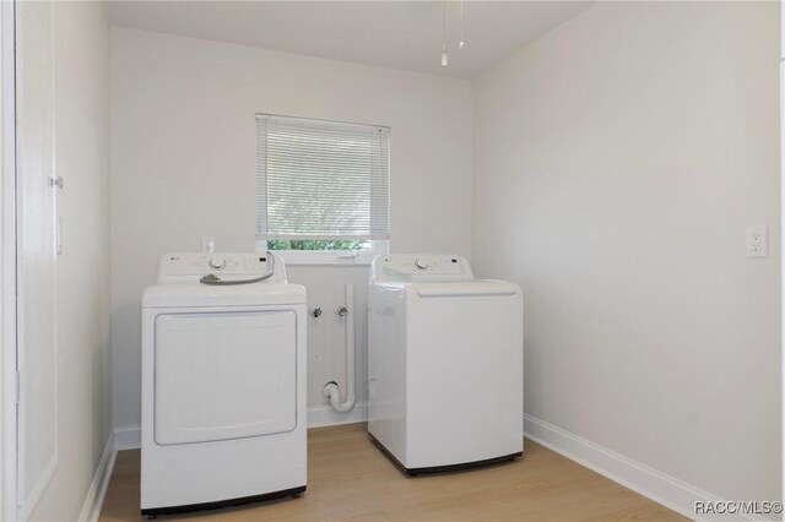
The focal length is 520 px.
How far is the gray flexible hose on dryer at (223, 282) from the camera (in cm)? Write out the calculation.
Edge pixels: (201, 283), (275, 256)
True size: about 34.5 cm
Size in pixels = sqrt((275 - 201)^2 + (283 - 256)^2) = 79 px
Depth = focal length * true size / size in pixels = 520 * 34.5 / 79 = 227.1 cm
